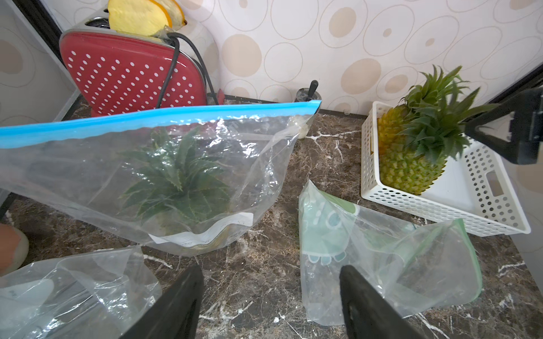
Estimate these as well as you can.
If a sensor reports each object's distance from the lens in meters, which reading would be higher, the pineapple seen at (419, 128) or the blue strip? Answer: the pineapple
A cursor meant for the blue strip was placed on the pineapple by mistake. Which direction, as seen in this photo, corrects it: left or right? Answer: left
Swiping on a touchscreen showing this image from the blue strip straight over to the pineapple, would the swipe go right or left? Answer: right
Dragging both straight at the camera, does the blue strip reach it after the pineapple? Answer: no
